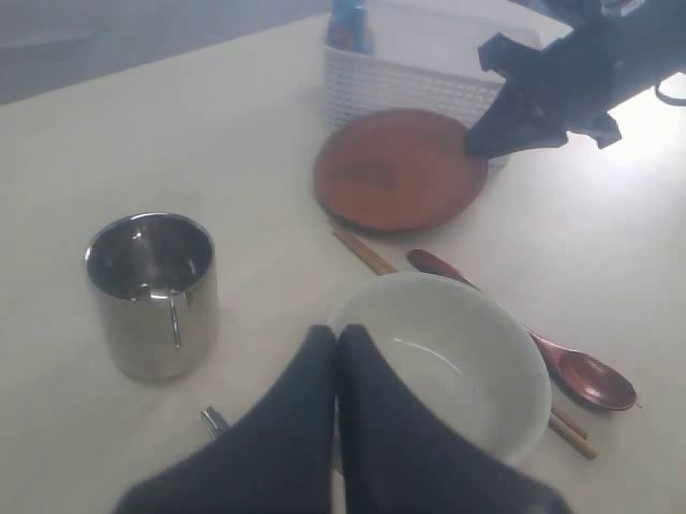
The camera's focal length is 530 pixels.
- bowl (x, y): x=449, y=344
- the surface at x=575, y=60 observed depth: 38 cm
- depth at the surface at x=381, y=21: 70 cm
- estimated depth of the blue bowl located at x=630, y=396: blue bowl not visible
